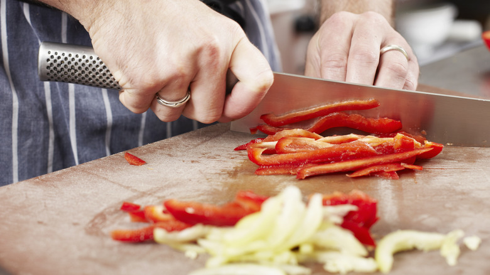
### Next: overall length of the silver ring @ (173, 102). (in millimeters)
21

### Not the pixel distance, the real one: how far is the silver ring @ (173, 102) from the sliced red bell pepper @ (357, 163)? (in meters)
0.123

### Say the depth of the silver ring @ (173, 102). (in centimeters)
43.1

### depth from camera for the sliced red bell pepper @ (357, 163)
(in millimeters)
420

